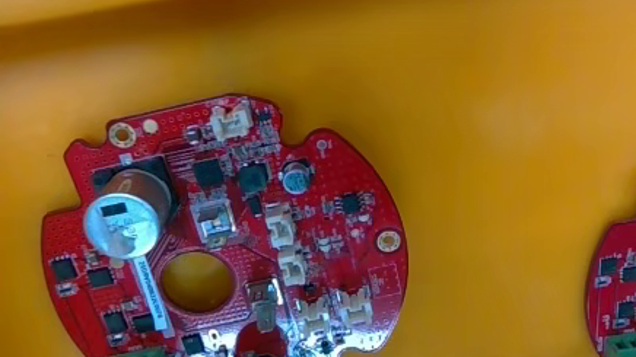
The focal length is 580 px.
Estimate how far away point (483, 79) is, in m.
0.155
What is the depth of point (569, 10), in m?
0.154
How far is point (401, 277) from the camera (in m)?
0.152
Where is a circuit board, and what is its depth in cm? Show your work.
Position in the image: (317, 249)
Edge pixels: (51, 295), (400, 219)
Size in pixels = √((400 − 51)² + (295 − 219)²) = 357 px
Real size ≈ 9.2 cm
Depth = focal length × real size ÷ size in pixels = 580 × 9.2 ÷ 357 = 14.9 cm
